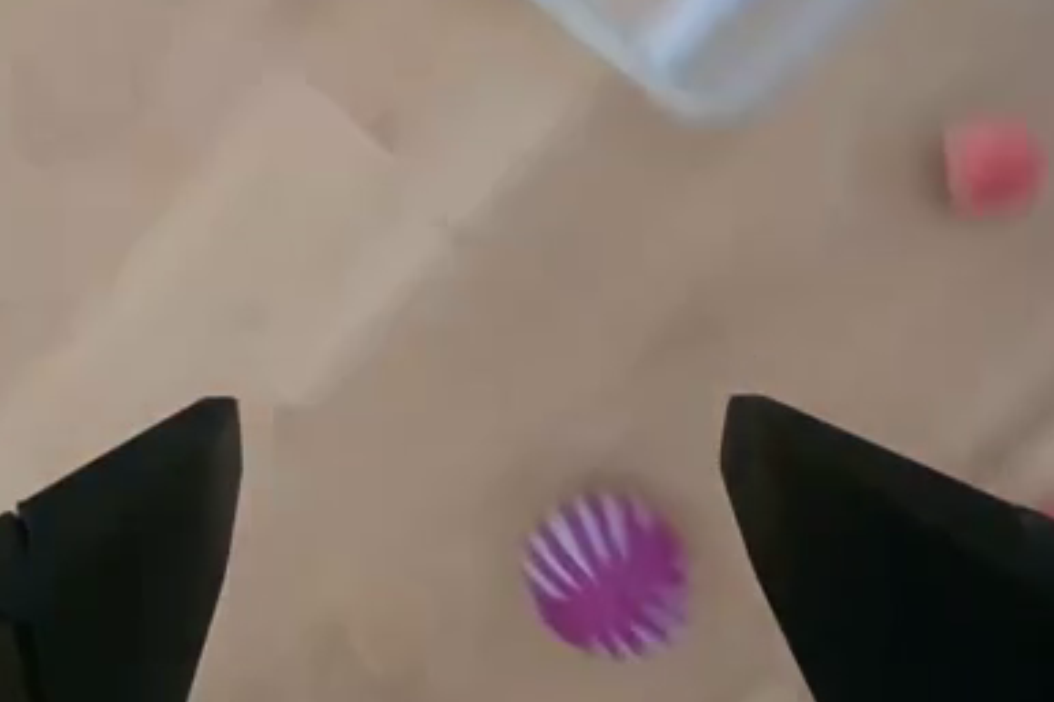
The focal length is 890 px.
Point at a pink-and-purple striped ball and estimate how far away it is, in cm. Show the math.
Location: (607, 566)
Edge pixels: (525, 574), (686, 574)
Apparent span = 686 - 525 = 161 px
True span: about 5.8 cm
Depth = focal length * true span / apparent span = 890 * 5.8 / 161 = 32.1 cm
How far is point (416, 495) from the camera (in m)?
0.342
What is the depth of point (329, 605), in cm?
35.0
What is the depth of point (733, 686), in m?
0.326
